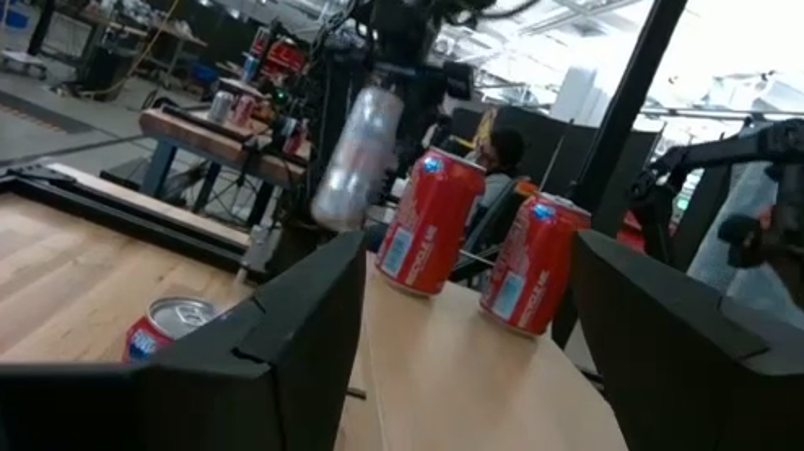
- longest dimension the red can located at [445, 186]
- 12.2 centimeters
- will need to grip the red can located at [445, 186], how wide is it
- 5.9 centimeters
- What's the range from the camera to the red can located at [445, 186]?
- 44.4 centimeters
